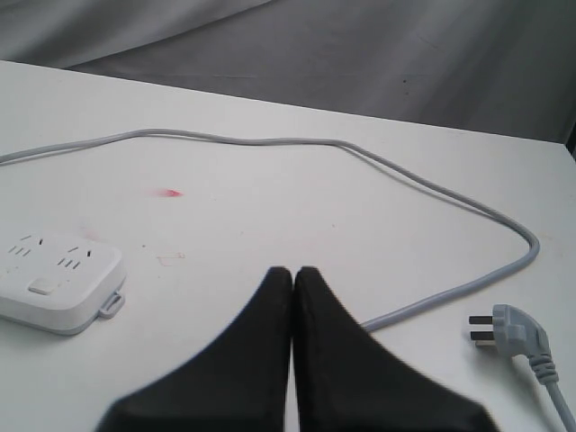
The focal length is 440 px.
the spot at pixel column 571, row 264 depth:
43 centimeters
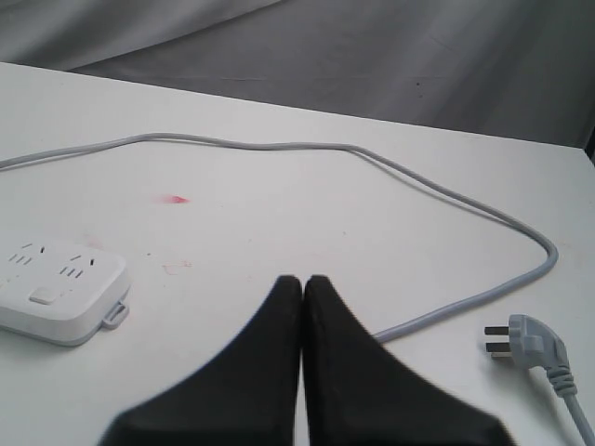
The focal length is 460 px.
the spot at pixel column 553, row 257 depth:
44 centimeters
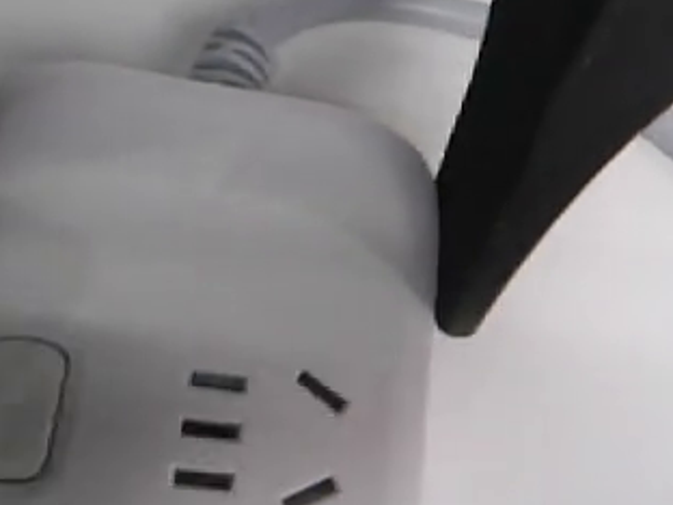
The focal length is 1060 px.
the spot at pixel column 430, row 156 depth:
20 centimeters
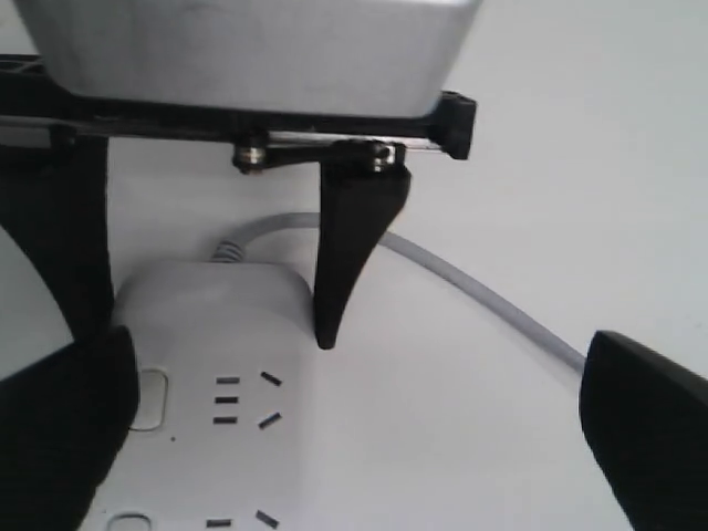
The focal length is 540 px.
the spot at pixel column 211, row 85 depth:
9 centimeters
